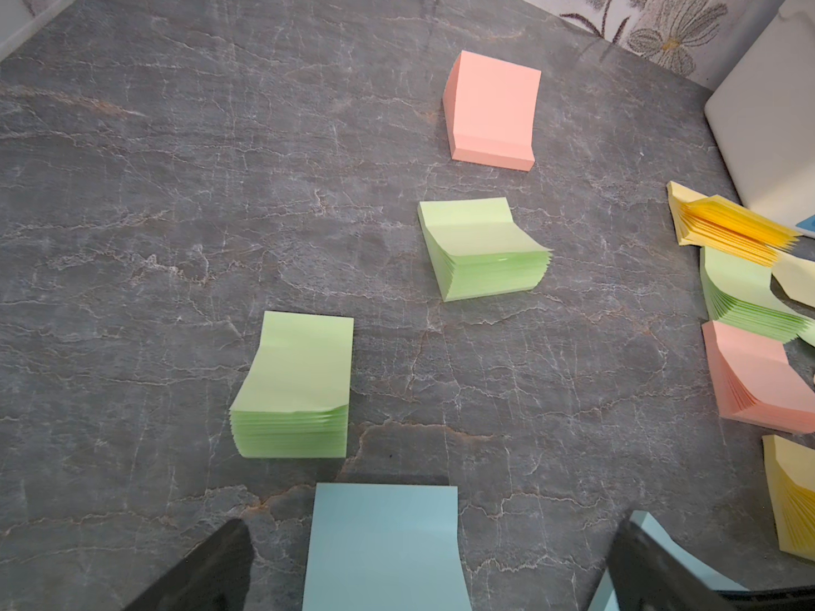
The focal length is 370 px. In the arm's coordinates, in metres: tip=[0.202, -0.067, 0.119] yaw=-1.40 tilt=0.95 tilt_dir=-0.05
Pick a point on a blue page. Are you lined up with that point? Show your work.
Blue page: at (385, 605)
Going straight down, the gripper lands at: (365, 531)
Gap right in the image ≈ 0.009 m
Gap up in the image ≈ -0.028 m
Image right, in the arm's axes = (cos(yaw), sin(yaw)) = (cos(-1.40), sin(-1.40)) = (0.170, -0.985)
Image up, in the arm's axes = (-sin(yaw), cos(yaw)) = (0.985, 0.170)
Move = gap right * image right + gap up * image up = 0.009 * (0.170, -0.985) + (-0.028) * (0.985, 0.170) = (-0.026, -0.014) m
Target = tip + move = (0.202, -0.067) + (-0.026, -0.014) = (0.176, -0.081) m
Length of the move = sqrt((-0.026)^2 + (-0.014)^2) = 0.030 m
Lined up (within 0.02 m)? 0.030 >= 0.02, so no
